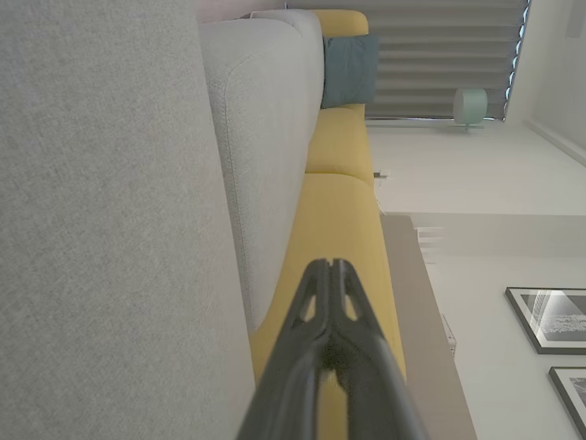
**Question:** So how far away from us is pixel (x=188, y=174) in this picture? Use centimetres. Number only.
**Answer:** 32.8

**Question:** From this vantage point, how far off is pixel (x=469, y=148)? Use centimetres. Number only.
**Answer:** 297.8

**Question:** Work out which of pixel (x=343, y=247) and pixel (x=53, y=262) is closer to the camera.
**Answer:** pixel (x=53, y=262)

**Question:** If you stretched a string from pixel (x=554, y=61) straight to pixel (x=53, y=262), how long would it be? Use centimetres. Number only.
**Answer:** 409.1

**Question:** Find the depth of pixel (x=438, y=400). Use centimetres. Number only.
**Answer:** 101.6

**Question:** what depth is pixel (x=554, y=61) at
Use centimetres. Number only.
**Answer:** 318.6

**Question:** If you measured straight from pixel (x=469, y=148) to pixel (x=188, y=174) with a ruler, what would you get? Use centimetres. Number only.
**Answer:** 308.9

